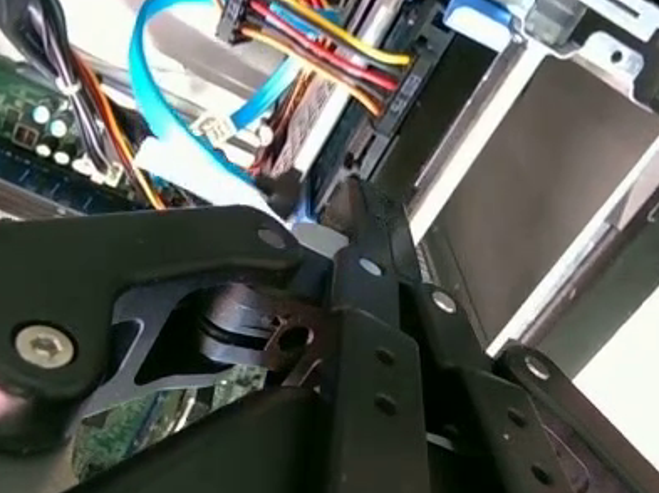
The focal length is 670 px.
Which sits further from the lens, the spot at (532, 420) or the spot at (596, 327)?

The spot at (596, 327).

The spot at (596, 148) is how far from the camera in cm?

Approx. 23.5 cm.

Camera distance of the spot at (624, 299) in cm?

Approx. 19.1 cm.

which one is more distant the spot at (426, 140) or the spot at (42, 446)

The spot at (426, 140).

